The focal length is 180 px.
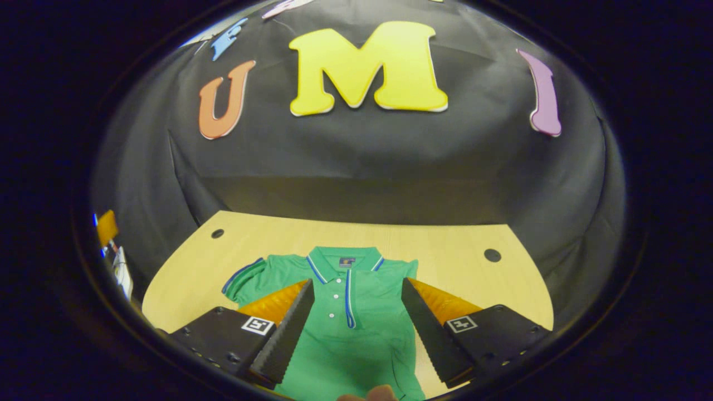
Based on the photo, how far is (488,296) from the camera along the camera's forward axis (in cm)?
25.5

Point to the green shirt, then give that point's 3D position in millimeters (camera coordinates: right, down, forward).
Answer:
[356,334], at (-2, 248, 226)

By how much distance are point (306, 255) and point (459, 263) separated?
381 millimetres

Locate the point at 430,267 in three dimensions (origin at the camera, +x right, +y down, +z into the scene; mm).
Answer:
(169, 160, 364)

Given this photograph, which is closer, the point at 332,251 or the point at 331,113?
the point at 331,113

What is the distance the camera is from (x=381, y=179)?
407 mm

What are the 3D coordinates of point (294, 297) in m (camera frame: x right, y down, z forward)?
(-0.047, 0.077, 0.109)

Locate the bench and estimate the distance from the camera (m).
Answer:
(446, 239), 0.443 m

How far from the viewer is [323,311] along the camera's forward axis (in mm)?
266

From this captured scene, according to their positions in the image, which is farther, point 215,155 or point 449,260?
point 215,155

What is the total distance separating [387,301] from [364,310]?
48 millimetres

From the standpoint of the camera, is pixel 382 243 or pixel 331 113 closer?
pixel 331 113

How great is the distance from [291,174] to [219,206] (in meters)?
0.479

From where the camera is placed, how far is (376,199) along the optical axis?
456 mm

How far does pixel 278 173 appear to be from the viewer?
0.446m

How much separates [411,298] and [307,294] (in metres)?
0.083

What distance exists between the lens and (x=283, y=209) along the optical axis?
544 millimetres

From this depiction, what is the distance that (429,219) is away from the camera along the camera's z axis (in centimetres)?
48.4

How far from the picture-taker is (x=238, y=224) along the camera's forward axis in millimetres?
540
